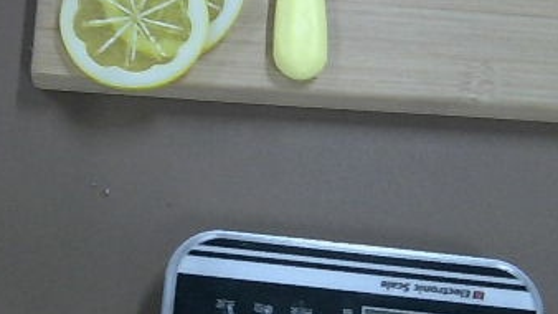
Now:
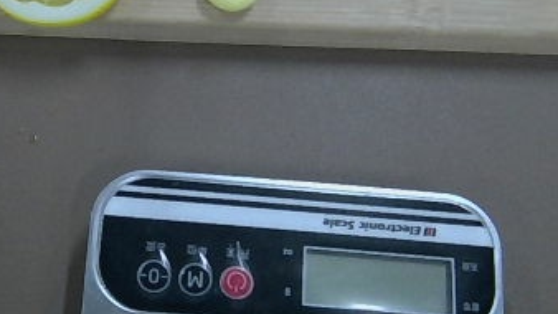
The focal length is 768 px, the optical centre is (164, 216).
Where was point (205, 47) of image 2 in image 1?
[268, 108]
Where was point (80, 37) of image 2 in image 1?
[151, 96]
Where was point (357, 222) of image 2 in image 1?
[412, 284]
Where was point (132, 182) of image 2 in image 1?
[205, 242]
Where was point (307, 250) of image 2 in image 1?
[365, 310]
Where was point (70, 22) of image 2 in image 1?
[147, 86]
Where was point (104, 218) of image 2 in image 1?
[178, 276]
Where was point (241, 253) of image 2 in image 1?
[305, 312]
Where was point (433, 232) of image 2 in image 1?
[481, 295]
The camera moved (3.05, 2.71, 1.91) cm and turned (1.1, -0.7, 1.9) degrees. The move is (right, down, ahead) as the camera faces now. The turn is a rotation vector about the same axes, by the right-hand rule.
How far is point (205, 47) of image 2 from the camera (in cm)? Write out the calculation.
Same point in image 1: (268, 108)
Lens distortion: small
With the camera's turn undone = (268, 108) rotated by (-1.1, 0.7, -1.9) degrees = (274, 119)
Parallax in y = 119 − 47 = 72 px
Pixels from centre = 119 − 216 = -97 px
Depth = (focal length × move down − pixels from centre × move ahead) ÷ parallax = (768 × 2.71 − (-97) × 1.91) ÷ 72 = (2081.28 − (-185.27)) ÷ 72 = 2266.55 ÷ 72 = 31.5 cm
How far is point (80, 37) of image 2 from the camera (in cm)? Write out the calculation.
Same point in image 1: (151, 96)
Lens distortion: small
With the camera's turn undone = (151, 96) rotated by (-1.1, 0.7, -1.9) degrees = (157, 111)
Parallax in x = 157 − 80 = 77 px
Pixels from centre = 157 − 164 = -7 px
Depth = (focal length × move right − pixels from centre × move ahead) ÷ parallax = (768 × 3.05 − (-7) × 1.91) ÷ 77 = (2342.4 − (-13.37)) ÷ 77 = 2355.77 ÷ 77 = 30.6 cm
